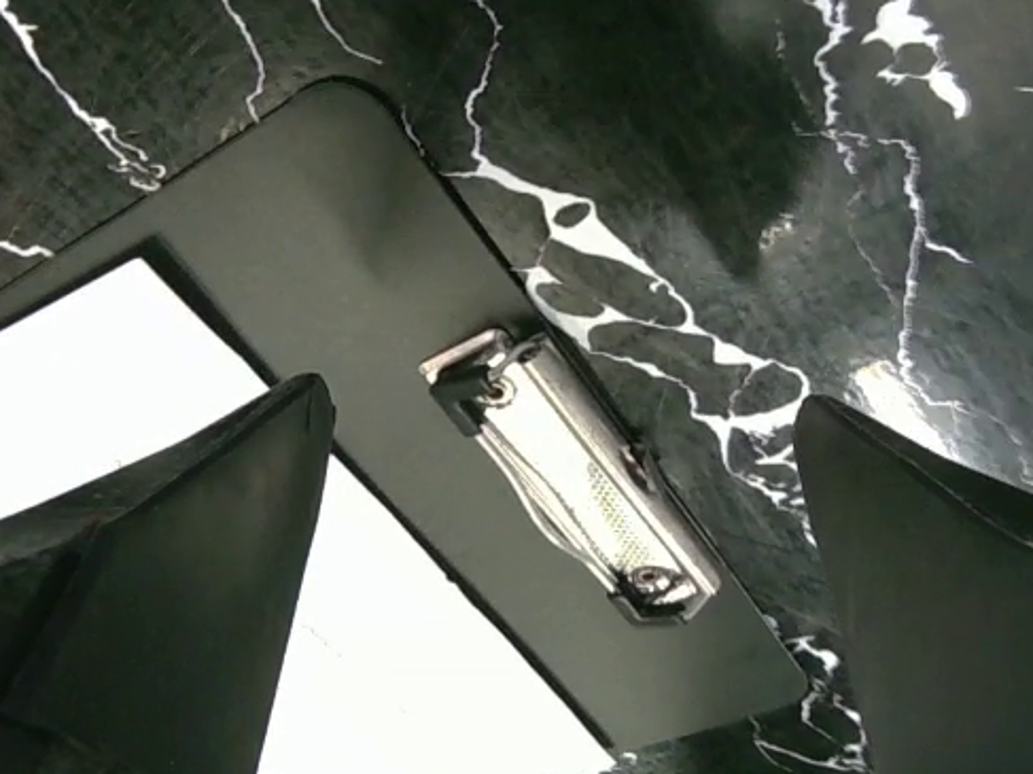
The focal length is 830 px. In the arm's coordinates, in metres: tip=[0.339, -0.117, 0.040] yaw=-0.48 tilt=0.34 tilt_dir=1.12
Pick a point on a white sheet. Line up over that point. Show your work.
White sheet: pixel (412, 702)
Where the gripper would land: (557, 323)
Gap right in the image ≈ -0.046 m
Gap up in the image ≈ -0.140 m
Image right, in the arm's axes = (cos(yaw), sin(yaw)) = (cos(-0.48), sin(-0.48)) = (0.887, -0.462)
Image up, in the arm's axes = (-sin(yaw), cos(yaw)) = (0.462, 0.887)
Move = gap right × image right + gap up × image up = -0.046 × (0.887, -0.462) + (-0.140) × (0.462, 0.887) = (-0.105, -0.103) m
New position = tip + move = (0.339, -0.117) + (-0.105, -0.103) = (0.234, -0.220) m
Distance to move = √((-0.105)² + (-0.103)²) = 0.147 m
Lined up to begin with (within 0.02 m)? 0.147 ≥ 0.02, so no
